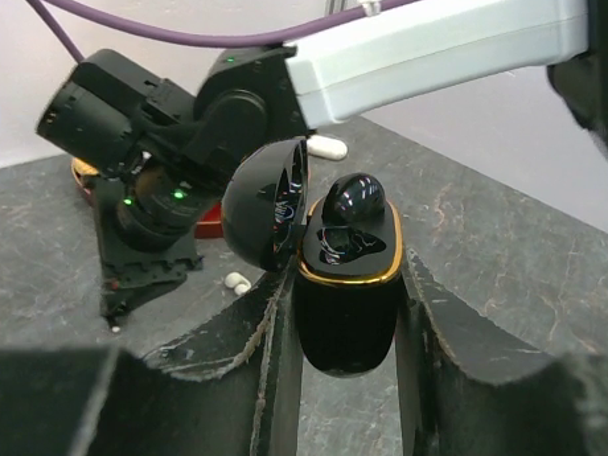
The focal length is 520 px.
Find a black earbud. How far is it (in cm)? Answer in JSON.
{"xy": [354, 201], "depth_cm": 12.5}
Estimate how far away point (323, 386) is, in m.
0.44
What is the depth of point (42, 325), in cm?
44.3
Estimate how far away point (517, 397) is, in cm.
4.3
